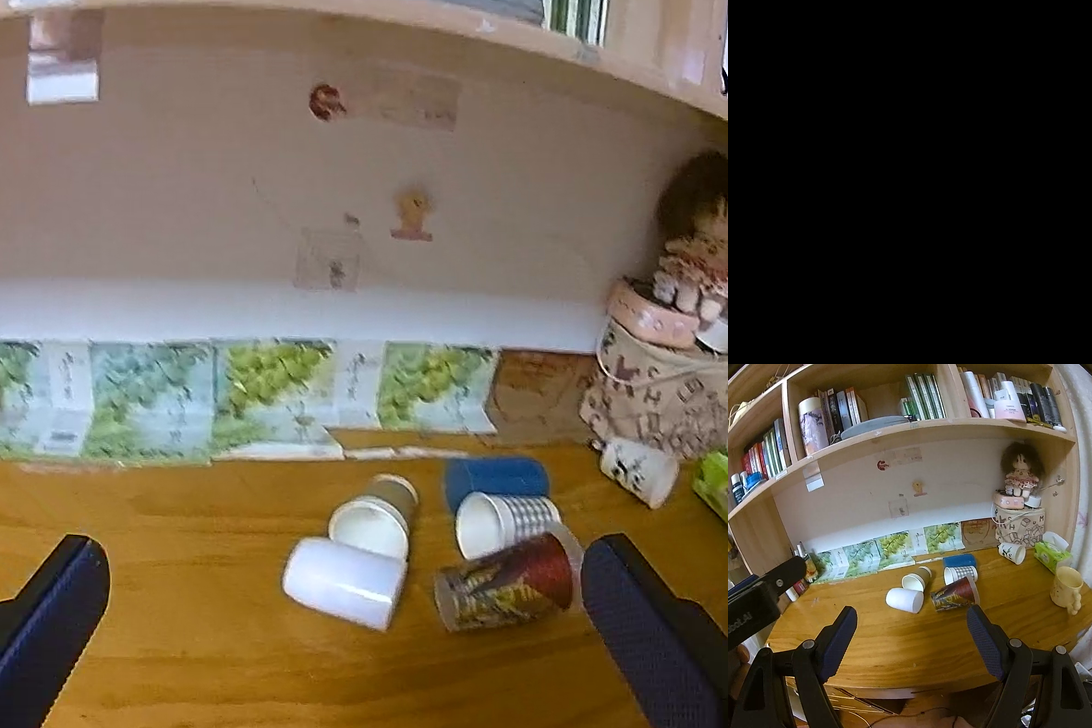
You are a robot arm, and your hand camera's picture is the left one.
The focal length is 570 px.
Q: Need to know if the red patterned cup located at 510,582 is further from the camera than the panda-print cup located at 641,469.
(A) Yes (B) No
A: (B) No
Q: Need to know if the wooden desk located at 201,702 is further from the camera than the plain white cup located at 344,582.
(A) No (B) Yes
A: (A) No
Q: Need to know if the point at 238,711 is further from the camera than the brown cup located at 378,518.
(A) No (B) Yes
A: (A) No
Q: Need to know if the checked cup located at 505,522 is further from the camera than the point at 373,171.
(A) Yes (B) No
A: (B) No
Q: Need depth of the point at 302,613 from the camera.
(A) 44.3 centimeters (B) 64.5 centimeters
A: (A) 44.3 centimeters
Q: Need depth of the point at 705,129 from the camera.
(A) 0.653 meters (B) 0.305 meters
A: (A) 0.653 meters
